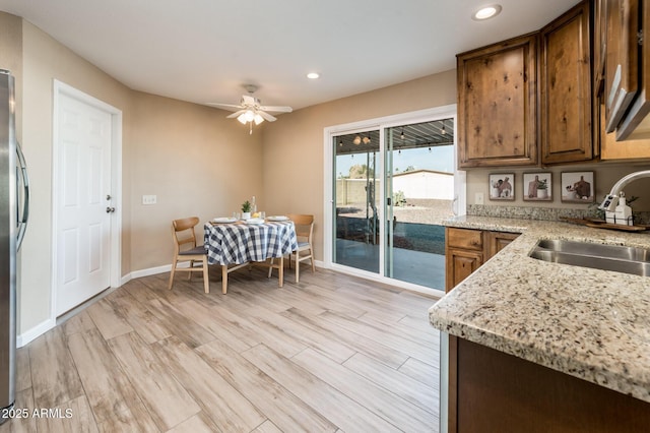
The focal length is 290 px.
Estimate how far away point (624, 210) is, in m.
1.963
